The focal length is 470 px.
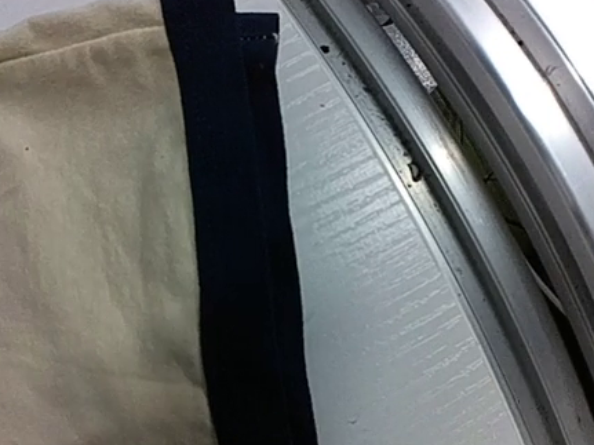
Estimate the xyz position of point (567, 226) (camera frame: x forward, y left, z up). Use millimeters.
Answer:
(89, -58, 0)

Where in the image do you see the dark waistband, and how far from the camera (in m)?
[241,274], 0.095 m

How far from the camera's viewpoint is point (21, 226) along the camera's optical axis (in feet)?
0.324

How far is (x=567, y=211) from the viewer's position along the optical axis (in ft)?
0.290

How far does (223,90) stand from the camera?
10.2 centimetres

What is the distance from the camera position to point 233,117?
0.101m

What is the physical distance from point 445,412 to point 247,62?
0.091 m

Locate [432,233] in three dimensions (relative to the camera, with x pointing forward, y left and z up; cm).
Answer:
(10.0, -2.9, -0.2)

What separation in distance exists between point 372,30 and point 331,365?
78 millimetres

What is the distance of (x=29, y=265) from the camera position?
98 mm

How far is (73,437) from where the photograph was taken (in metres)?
0.093

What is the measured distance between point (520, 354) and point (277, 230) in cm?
6.1

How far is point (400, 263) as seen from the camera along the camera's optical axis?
0.099 m

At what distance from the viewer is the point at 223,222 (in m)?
0.097

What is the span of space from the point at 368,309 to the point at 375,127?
40 millimetres
